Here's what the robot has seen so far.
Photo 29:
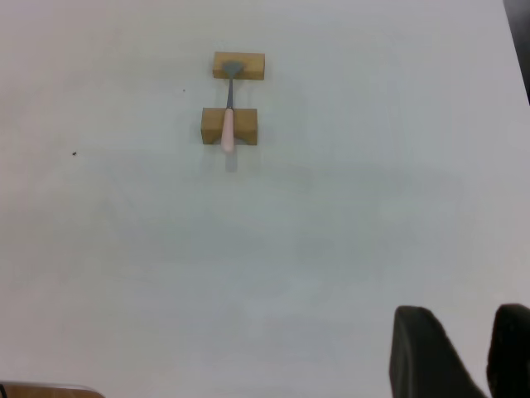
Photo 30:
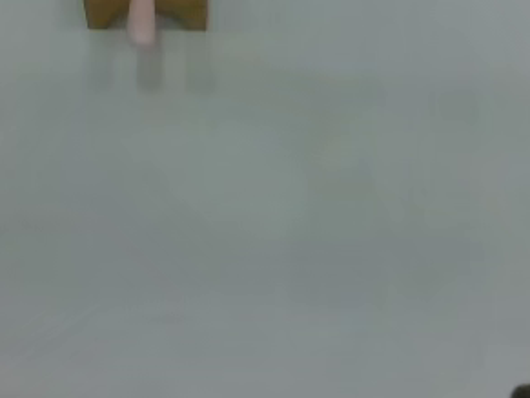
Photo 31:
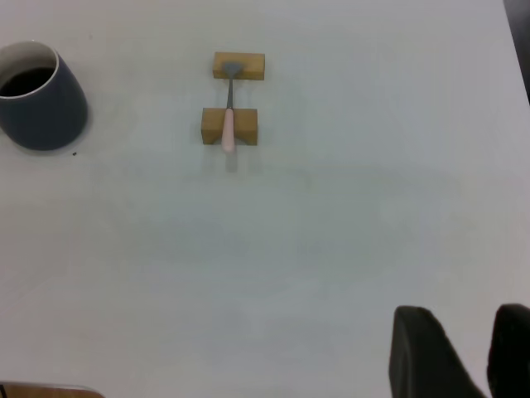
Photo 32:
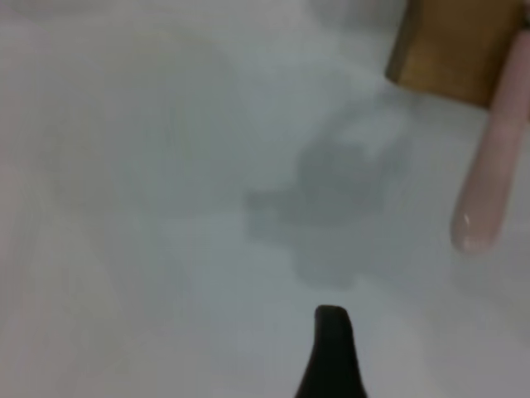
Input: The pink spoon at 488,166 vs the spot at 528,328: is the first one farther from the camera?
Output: No.
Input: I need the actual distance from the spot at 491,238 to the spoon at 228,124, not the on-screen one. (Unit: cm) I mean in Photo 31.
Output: 29.5 centimeters.
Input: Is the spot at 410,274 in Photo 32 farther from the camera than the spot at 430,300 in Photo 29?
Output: No.
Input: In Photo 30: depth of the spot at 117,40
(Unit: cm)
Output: 56.2 centimeters.
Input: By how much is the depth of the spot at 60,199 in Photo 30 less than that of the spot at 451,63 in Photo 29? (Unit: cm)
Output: 11.9 centimeters.
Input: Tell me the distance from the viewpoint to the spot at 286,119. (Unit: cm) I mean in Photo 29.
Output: 59.0 centimeters.
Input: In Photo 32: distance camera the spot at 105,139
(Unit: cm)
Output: 20.3 centimeters.
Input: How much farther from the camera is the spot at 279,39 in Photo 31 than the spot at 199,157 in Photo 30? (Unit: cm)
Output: 12.3 centimeters.
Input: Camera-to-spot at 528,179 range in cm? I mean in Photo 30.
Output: 53.7 centimeters.
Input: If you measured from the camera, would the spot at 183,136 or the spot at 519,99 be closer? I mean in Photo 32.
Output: The spot at 519,99.
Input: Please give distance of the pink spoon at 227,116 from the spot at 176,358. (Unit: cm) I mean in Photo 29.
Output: 25.1 centimeters.
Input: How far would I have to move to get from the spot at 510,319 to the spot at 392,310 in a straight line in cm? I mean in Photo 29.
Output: 37.3 centimeters.
